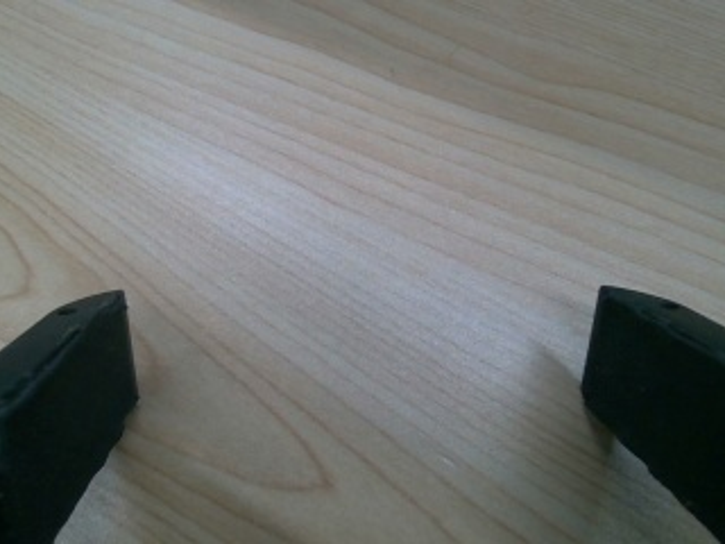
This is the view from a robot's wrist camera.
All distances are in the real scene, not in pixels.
* **range the spot at (x=544, y=366) to the spot at (x=46, y=431):** 4 in
* **depth of the spot at (x=46, y=431):** 2 in
* **d_depth(the spot at (x=544, y=366), the spot at (x=626, y=295)):** 1 in
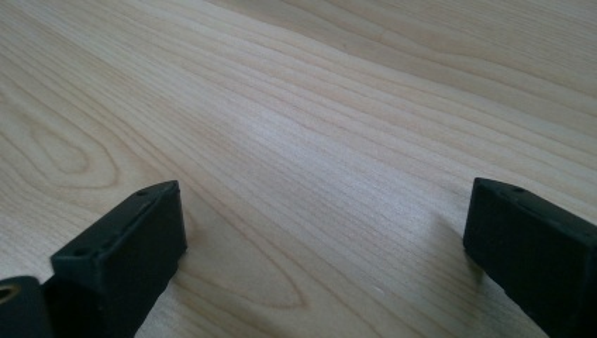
* **range the spot at (x=459, y=269) to the spot at (x=392, y=226):** 1 in
* **depth of the spot at (x=534, y=152):** 4 in
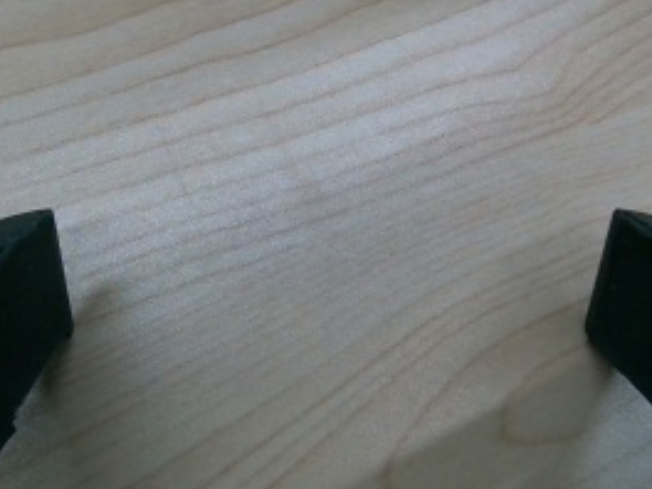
* **range the spot at (x=574, y=144) to the spot at (x=72, y=25):** 4 in
* **depth of the spot at (x=450, y=290):** 4 in
